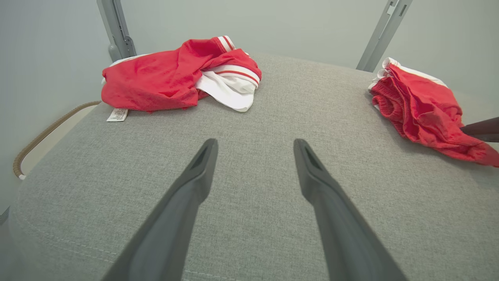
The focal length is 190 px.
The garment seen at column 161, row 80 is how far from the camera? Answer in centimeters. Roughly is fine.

29 centimeters

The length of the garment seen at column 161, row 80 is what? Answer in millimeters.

240 millimeters

